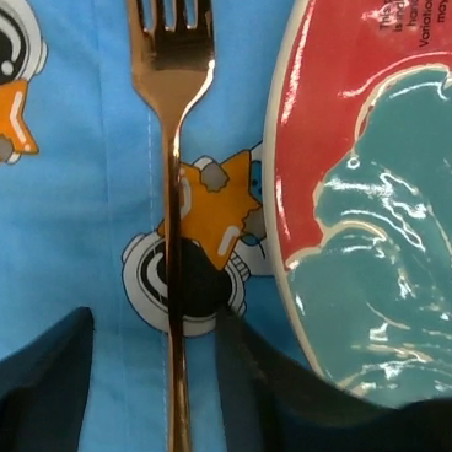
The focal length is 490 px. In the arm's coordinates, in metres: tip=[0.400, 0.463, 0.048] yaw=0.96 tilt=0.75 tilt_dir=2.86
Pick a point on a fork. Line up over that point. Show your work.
Fork: pixel (171, 81)
Spot straight below the gripper: (157, 315)
Gap right in the picture ≈ 0.008 m
Gap up in the picture ≈ 0.068 m
Picture right, in the arm's axes = (cos(yaw), sin(yaw)) = (cos(0.96), sin(0.96)) = (0.574, 0.819)
Picture up, in the arm's axes = (-sin(yaw), cos(yaw)) = (-0.819, 0.574)
Move = gap right × picture right + gap up × picture up = 0.008 × (0.574, 0.819) + 0.068 × (-0.819, 0.574) = (-0.051, 0.046) m
Goal = tip + move = (0.400, 0.463) + (-0.051, 0.046) = (0.349, 0.509) m
Length of the move = √((-0.051)² + 0.046²) = 0.069 m
Lined up already (within 0.02 m)? 0.069 ≥ 0.02, so no
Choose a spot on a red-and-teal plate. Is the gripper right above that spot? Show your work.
Red-and-teal plate: pixel (426, 203)
Spot straight below the gripper: (157, 315)
Gap right in the picture ≈ 0.072 m
Gap up in the picture ≈ 0.036 m
Picture right, in the arm's axes = (cos(yaw), sin(yaw)) = (cos(0.96), sin(0.96)) = (0.574, 0.819)
Picture up, in the arm's axes = (-sin(yaw), cos(yaw)) = (-0.819, 0.574)
Move = gap right × picture right + gap up × picture up = 0.072 × (0.574, 0.819) + 0.036 × (-0.819, 0.574) = (0.012, 0.080) m
Goal = tip + move = (0.400, 0.463) + (0.012, 0.080) = (0.412, 0.543) m
Length of the move = √(0.012² + 0.080²) = 0.081 m
Lined up (within 0.02 m)? 0.081 ≥ 0.02, so no
